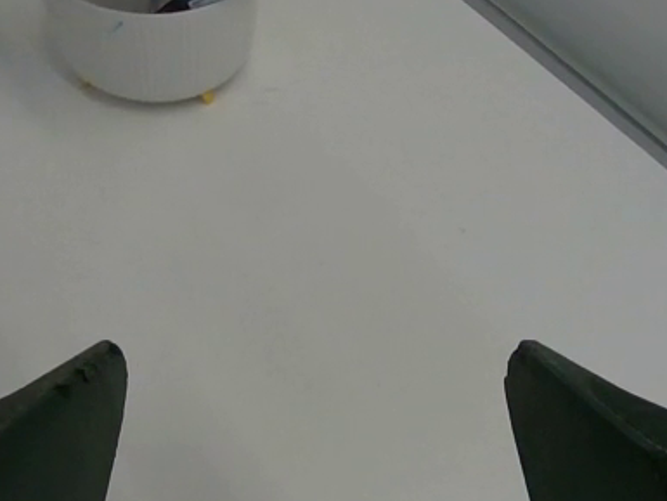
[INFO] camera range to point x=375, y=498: 36.7 cm
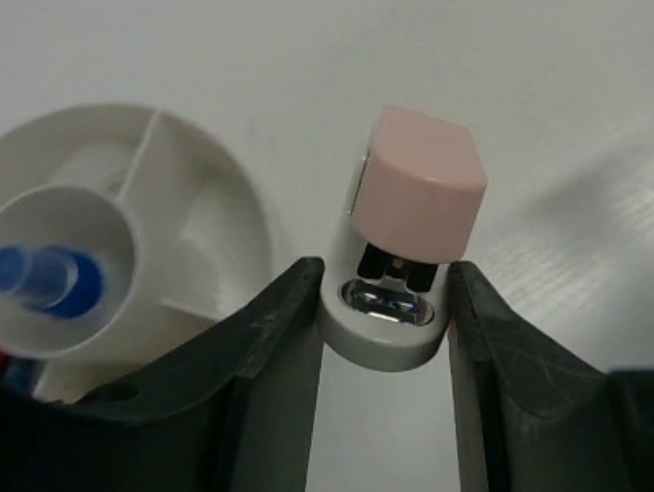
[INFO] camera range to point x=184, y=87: 37.1 cm
